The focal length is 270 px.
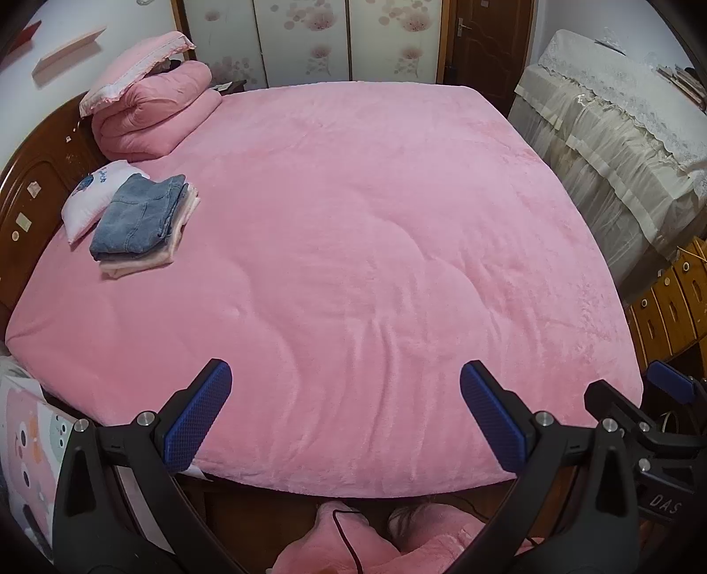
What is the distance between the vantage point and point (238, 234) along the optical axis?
2.014 ft

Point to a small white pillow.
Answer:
(89, 199)

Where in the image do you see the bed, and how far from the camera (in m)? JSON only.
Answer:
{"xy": [354, 247], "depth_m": 0.589}

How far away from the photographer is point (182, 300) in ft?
1.734

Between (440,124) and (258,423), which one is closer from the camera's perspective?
(258,423)

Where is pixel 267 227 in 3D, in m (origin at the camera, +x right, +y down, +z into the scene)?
(-0.198, -0.143, 0.619)

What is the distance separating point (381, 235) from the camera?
0.607 m

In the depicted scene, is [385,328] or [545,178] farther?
[545,178]

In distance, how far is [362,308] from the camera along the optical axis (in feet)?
1.705

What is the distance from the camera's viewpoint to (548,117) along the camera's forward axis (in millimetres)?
1197

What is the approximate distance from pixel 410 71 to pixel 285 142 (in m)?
1.516

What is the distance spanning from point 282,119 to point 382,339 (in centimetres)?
90.3

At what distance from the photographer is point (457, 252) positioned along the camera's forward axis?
0.588m

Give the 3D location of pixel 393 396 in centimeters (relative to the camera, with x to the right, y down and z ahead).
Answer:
(7.3, 18.6, 43.5)

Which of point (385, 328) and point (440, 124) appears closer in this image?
point (385, 328)

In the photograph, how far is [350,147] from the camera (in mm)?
778

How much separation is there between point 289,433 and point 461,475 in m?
0.309

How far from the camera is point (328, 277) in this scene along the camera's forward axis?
55.2 cm

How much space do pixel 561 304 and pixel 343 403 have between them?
1.837ft
